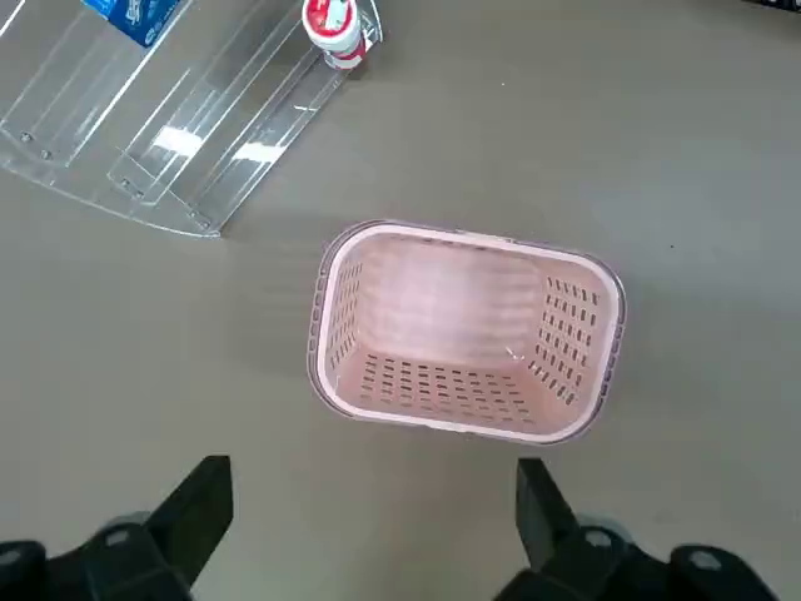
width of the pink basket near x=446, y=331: 19.9 cm
